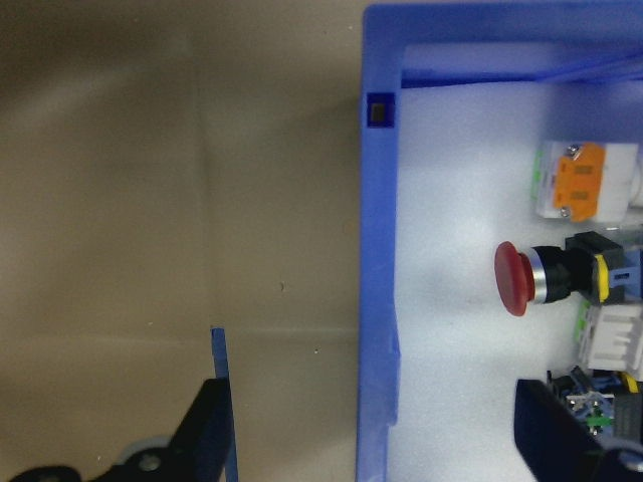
Distance of the red mushroom-cap button @ (x=515, y=278) from the lens?
A. 42.9 centimeters
B. 159.2 centimeters
C. 82.7 centimeters
D. 22.3 centimeters
D
What's the depth to pixel (x=345, y=244)?
A. 5.3 centimeters
B. 16.5 centimeters
C. 9.4 centimeters
D. 29.0 centimeters
D
Along the viewing direction, how far away is pixel (x=525, y=160)?
A. 15.3 centimeters
B. 9.7 centimeters
C. 24.1 centimeters
D. 6.2 centimeters
C
Where along the depth axis is pixel (x=150, y=75), counting from the camera?
A. 27.8 centimeters
B. 16.9 centimeters
A
